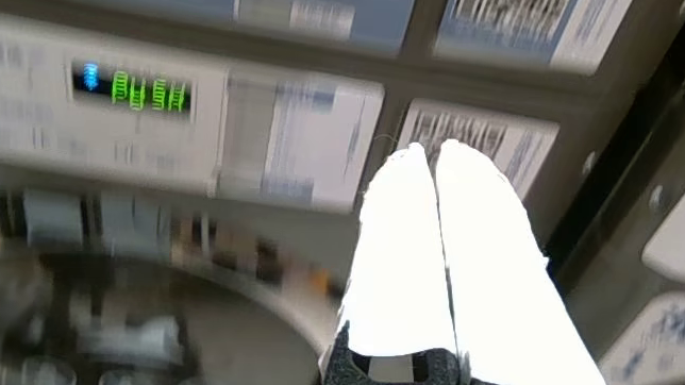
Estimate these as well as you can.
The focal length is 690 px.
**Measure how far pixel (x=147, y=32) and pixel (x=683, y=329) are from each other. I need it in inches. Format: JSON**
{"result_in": 18.2}

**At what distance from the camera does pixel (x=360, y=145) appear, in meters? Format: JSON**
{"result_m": 0.450}

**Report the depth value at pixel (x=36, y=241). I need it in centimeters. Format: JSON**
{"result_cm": 54.9}

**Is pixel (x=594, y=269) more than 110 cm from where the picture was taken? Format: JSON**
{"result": false}

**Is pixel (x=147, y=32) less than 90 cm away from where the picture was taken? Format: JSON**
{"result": true}

